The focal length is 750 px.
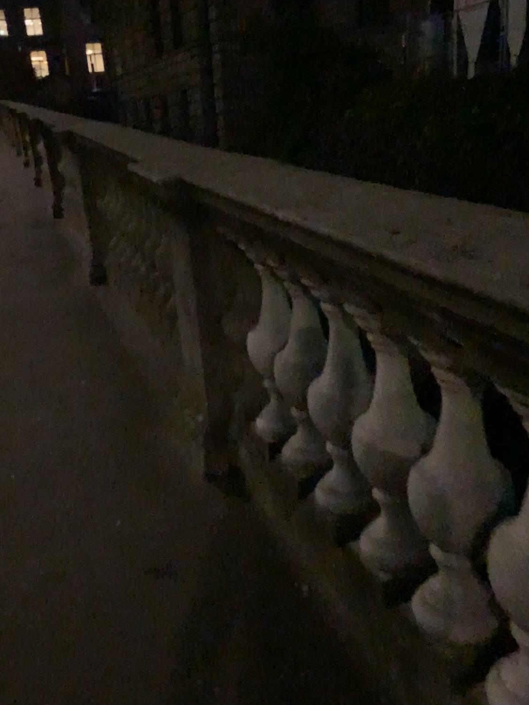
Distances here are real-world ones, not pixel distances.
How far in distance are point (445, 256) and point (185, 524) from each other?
1608 millimetres

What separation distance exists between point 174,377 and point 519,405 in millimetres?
2682

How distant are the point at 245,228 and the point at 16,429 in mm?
1688

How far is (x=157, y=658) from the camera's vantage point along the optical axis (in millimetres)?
1849

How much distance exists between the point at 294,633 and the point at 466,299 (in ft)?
4.06

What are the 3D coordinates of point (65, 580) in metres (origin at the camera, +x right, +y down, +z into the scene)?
(-0.59, 0.67, 2.19)

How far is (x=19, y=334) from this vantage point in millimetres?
4506

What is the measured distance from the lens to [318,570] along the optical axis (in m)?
2.00

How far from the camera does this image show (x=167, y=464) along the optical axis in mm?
2846

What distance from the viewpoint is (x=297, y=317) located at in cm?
210

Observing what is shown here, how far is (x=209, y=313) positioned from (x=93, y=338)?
75.7 inches

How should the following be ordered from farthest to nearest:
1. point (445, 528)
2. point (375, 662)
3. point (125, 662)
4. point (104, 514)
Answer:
point (104, 514), point (125, 662), point (375, 662), point (445, 528)

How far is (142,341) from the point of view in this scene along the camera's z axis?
410 centimetres

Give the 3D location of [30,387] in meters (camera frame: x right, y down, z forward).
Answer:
(-1.15, 0.17, 3.67)

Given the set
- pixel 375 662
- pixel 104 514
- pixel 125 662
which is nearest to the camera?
pixel 375 662

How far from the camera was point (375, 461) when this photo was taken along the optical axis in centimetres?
162

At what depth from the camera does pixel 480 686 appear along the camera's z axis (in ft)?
4.30

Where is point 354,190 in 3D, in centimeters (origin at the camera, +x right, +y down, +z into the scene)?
(19, -35, 162)

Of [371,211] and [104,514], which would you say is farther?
[104,514]

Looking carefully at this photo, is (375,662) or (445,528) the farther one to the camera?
(375,662)

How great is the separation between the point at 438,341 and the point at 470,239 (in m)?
0.16

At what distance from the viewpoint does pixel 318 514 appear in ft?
6.63
